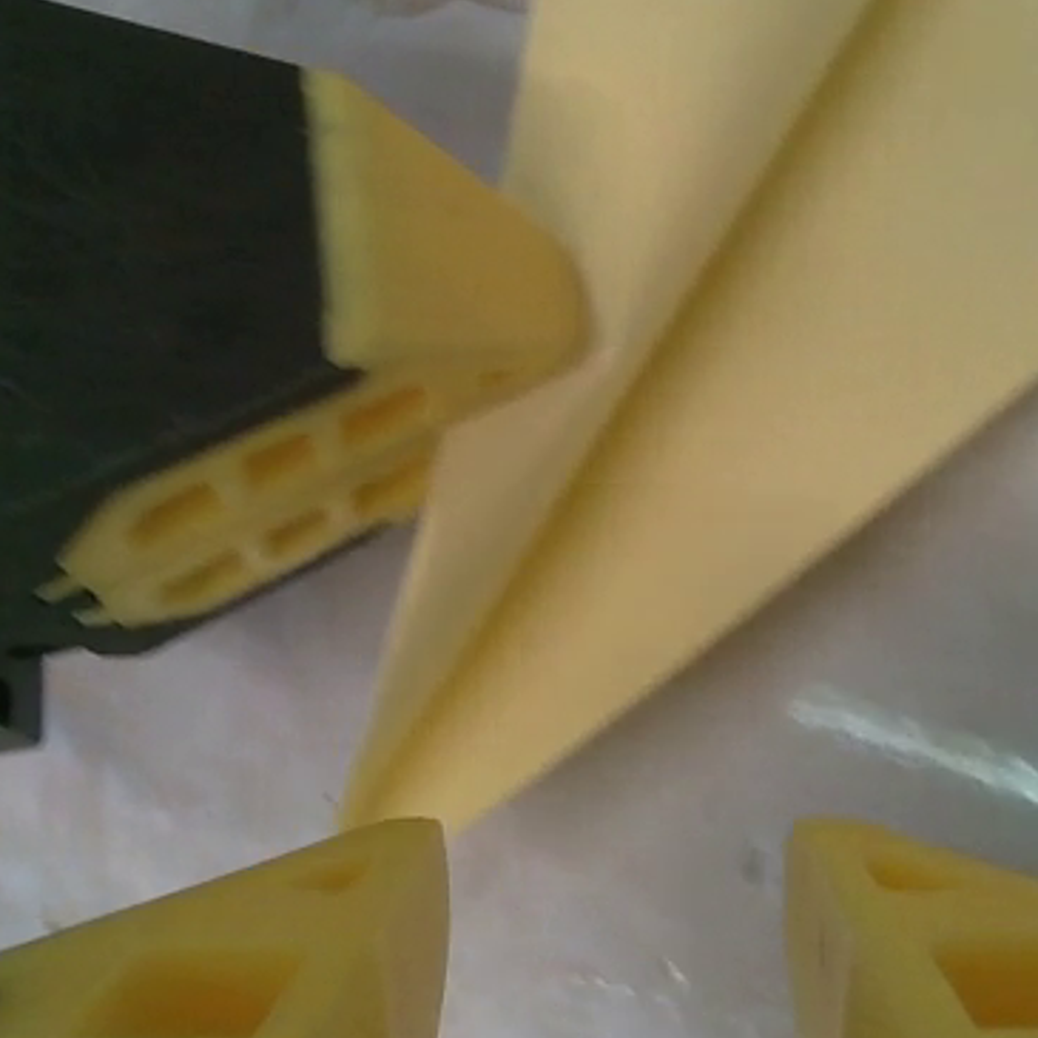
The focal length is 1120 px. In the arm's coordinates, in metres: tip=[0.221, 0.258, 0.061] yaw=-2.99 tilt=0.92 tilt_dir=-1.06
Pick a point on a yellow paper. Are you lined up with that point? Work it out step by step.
Yellow paper: at (931, 132)
Where the gripper would land if it went straight down: (799, 884)
Error right in the image ≈ 0.029 m
Error up in the image ≈ 0.100 m
Image right, in the arm's axes = (cos(yaw), sin(yaw)) = (cos(-2.99), sin(-2.99)) = (-0.989, -0.151)
Image up, in the arm's axes = (-sin(yaw), cos(yaw)) = (0.151, -0.989)
Move = error right * image right + error up * image up = 0.029 * (-0.989, -0.151) + 0.100 * (0.151, -0.989) = (-0.014, -0.103) m
New position = tip + move = (0.221, 0.258) + (-0.014, -0.103) = (0.207, 0.155) m
Length of the move = sqrt((-0.014)^2 + (-0.103)^2) = 0.104 m
Lined up (within 0.02 m)? 0.104 >= 0.02, so no
